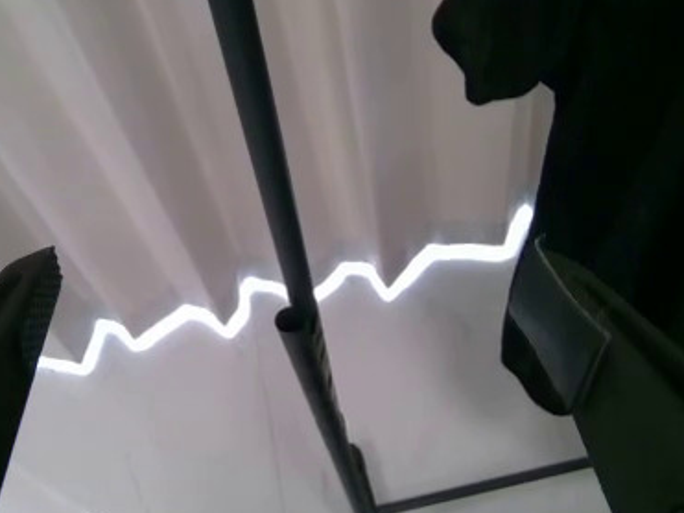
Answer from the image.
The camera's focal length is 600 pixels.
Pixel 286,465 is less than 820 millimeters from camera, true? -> No.
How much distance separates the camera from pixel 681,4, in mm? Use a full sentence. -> In camera coordinates, pixel 681,4 has a depth of 434 millimeters.
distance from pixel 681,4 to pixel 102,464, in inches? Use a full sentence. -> Pixel 102,464 lies at a distance from pixel 681,4 of about 46 inches.
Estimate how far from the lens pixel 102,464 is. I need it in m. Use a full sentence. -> The camera sees pixel 102,464 at a depth of 1.17 meters.
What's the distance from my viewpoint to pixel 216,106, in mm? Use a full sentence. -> The camera is separated from pixel 216,106 by 800 millimeters.
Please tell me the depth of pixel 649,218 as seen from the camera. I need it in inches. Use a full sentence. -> The camera is separated from pixel 649,218 by 21 inches.
